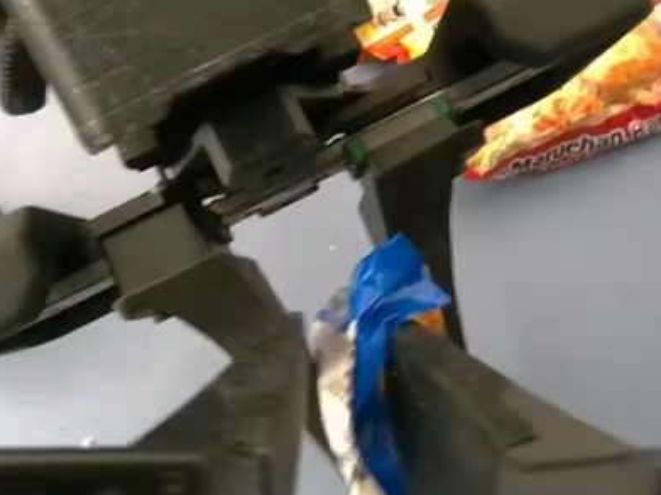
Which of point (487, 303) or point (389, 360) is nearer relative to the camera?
point (389, 360)

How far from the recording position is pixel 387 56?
32.4 cm

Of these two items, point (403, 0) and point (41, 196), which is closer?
point (403, 0)

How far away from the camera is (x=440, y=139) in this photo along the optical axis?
0.12 meters

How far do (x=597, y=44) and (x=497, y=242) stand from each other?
0.16 m

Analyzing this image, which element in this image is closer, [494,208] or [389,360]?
[389,360]

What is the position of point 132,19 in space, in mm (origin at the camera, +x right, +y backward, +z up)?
(-30, -80, 34)

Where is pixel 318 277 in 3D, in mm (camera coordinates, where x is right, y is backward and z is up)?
(-7, -290, -16)

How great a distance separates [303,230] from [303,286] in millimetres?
33

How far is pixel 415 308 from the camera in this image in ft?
0.34

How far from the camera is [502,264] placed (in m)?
0.27

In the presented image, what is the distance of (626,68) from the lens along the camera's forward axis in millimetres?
253

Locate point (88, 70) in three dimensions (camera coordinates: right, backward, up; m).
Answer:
(-0.037, -0.082, 0.027)

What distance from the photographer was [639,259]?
250 millimetres

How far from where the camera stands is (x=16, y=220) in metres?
0.12

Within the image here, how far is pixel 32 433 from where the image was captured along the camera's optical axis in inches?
11.76

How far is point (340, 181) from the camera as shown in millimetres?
311

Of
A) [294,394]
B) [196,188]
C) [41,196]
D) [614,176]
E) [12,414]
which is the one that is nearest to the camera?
[294,394]

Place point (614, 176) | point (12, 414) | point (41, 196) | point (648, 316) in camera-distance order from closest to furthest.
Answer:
point (648, 316), point (614, 176), point (12, 414), point (41, 196)

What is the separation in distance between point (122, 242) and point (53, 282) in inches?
0.69

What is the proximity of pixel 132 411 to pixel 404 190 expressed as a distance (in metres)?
0.23

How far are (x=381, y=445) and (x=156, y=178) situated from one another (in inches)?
11.72

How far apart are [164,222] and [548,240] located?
0.653 ft
